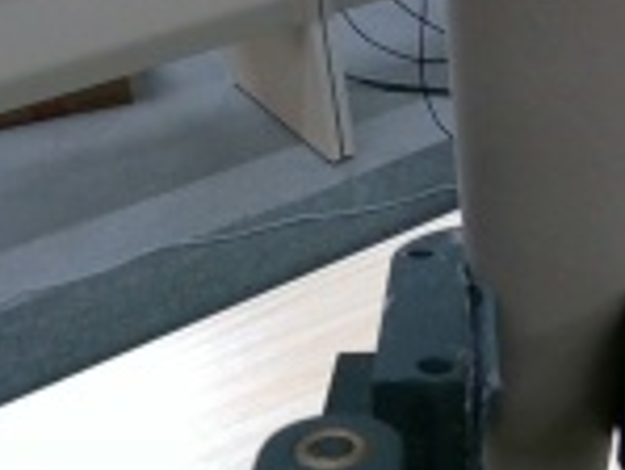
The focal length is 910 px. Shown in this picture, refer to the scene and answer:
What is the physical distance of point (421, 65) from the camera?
269.3 centimetres

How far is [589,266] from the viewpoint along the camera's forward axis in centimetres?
8.6

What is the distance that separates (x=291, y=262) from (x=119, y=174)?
66.2 centimetres

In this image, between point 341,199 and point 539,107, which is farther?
point 341,199

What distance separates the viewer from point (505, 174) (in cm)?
8.2

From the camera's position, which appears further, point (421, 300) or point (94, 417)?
point (94, 417)

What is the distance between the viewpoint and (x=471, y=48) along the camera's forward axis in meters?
0.077

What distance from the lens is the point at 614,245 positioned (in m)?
0.085

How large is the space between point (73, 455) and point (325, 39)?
1746 mm

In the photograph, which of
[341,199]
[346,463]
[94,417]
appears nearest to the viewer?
[346,463]

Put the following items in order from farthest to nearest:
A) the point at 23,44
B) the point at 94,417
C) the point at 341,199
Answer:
1. the point at 341,199
2. the point at 23,44
3. the point at 94,417

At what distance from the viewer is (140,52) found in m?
1.971

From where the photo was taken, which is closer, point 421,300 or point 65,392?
point 421,300

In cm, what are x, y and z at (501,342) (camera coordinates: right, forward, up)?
(2.0, 9.5, -1.1)

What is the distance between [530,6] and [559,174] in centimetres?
1.6

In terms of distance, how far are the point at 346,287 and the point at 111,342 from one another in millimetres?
1344

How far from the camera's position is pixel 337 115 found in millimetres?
2268

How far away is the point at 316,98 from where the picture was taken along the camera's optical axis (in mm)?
2279

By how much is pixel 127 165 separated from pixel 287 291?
1957 mm

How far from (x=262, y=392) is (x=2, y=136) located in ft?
7.865

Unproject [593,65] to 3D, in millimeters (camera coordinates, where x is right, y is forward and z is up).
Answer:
(24, 74, 14)

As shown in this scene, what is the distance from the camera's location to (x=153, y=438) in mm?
507

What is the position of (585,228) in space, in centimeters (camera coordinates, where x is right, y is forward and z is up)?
(2.6, 8.4, 0.1)
